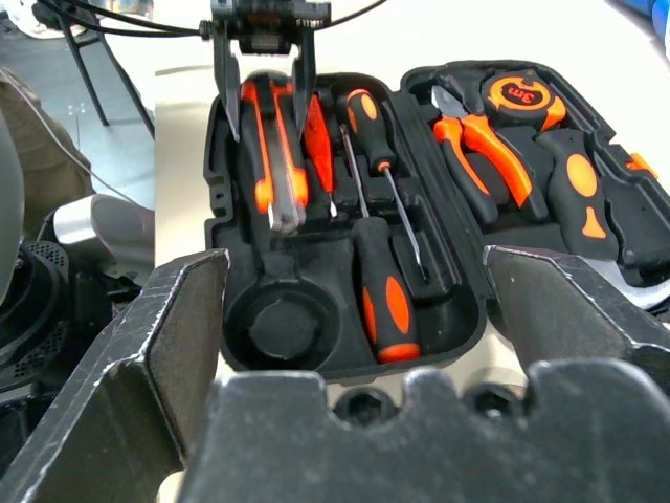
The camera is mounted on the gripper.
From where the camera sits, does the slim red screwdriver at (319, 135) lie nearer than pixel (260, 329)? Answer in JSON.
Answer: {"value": false}
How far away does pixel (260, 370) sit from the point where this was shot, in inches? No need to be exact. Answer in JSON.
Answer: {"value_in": 8}
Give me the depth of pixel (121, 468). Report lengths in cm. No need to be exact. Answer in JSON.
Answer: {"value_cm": 6}
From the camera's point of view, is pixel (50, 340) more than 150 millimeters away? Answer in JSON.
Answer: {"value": true}
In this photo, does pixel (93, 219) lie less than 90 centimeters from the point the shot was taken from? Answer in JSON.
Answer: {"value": true}
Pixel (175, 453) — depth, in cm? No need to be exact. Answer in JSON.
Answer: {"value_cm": 7}
